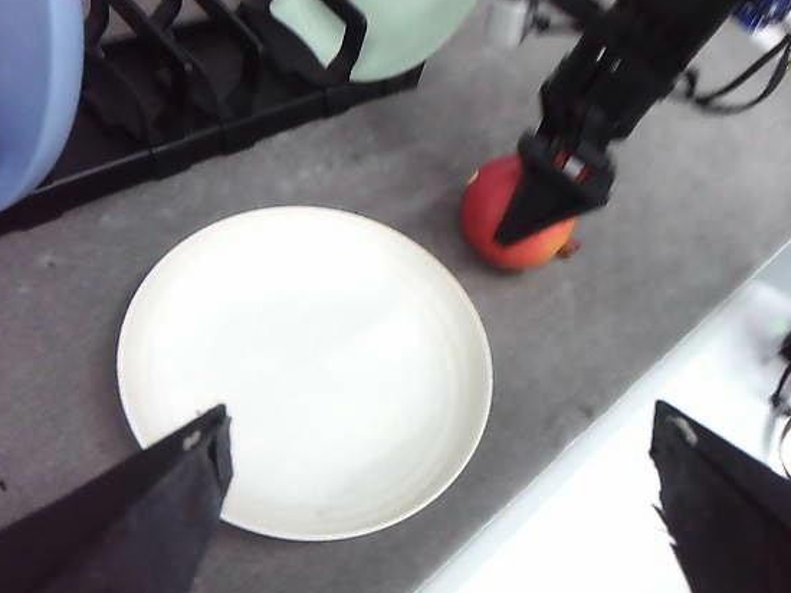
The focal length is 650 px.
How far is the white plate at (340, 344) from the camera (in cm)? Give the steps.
Actual size ≈ 20.0 cm
Edges: (175, 249), (442, 490)
Size in the image = sqrt((442 - 175)^2 + (490 - 249)^2) = 360 px
Distance = focal length * actual size / size in the image = 650 * 20.0 / 360 = 36.1 cm
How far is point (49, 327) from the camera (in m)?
0.350
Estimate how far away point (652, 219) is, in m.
0.570
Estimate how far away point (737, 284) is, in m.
0.555
